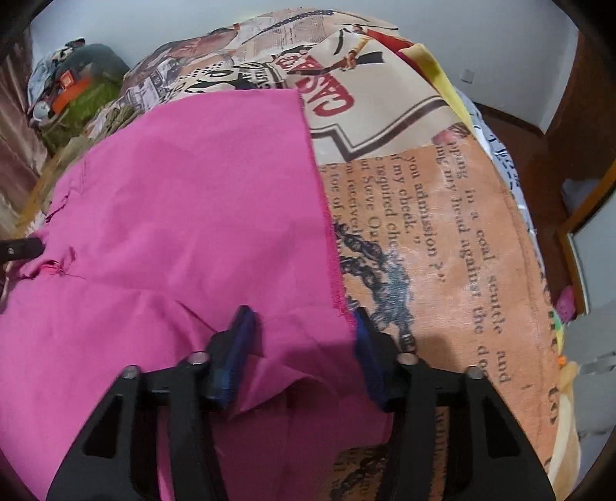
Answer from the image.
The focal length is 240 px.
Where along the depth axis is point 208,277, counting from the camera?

about 12.6 centimetres

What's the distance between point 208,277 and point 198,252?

about 1.7 centimetres

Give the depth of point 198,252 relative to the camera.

about 13.2 centimetres

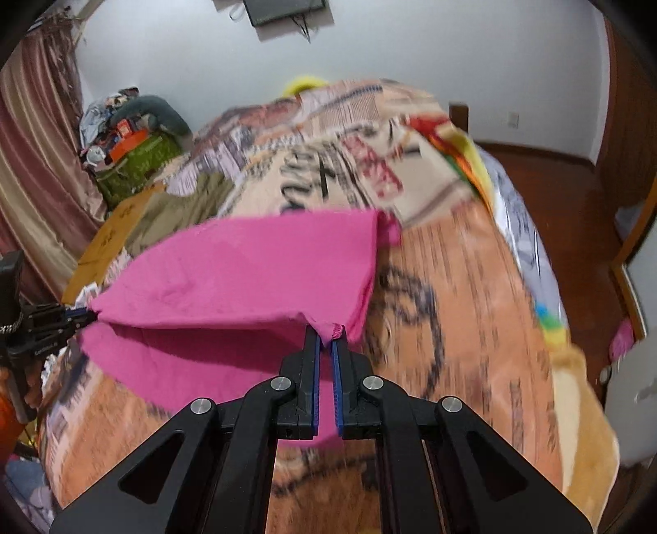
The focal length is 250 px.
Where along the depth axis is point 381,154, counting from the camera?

about 33.5 centimetres

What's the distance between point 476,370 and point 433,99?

about 56.5 centimetres

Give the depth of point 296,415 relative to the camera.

about 6.7 centimetres

